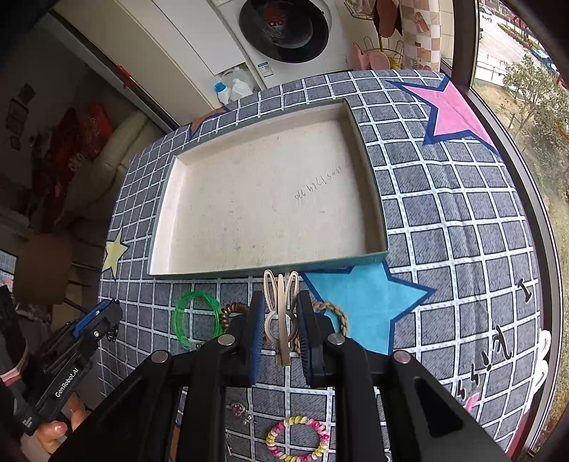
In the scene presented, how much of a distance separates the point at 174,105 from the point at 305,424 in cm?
132.5

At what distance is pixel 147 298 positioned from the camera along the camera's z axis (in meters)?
0.284

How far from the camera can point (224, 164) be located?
1.031 feet

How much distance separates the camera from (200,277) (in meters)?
0.242

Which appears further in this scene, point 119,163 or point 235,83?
point 235,83

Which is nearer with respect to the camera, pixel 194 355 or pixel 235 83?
pixel 194 355

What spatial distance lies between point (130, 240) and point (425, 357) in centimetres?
48.8

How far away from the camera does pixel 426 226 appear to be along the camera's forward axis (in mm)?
191

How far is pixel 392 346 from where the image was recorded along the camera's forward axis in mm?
164

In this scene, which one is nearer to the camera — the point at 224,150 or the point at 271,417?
the point at 271,417

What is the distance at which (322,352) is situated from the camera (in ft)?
0.225

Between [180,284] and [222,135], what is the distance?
225mm

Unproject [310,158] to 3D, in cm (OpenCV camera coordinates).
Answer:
(3.3, -9.0, 26.3)

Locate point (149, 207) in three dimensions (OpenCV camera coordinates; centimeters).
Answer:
(-25.5, -4.8, 36.1)

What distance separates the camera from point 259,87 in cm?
124.6

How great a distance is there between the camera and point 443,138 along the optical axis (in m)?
0.213

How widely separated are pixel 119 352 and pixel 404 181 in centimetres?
51.9

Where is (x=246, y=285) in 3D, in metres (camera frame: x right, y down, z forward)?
(-0.042, 0.061, 0.236)

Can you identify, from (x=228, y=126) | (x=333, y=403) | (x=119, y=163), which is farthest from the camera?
(x=119, y=163)

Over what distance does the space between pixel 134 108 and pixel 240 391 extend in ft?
5.031

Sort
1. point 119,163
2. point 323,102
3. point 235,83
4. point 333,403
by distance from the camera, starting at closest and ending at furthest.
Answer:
point 333,403
point 323,102
point 119,163
point 235,83

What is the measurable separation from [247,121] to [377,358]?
378 mm

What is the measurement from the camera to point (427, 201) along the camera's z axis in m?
0.197
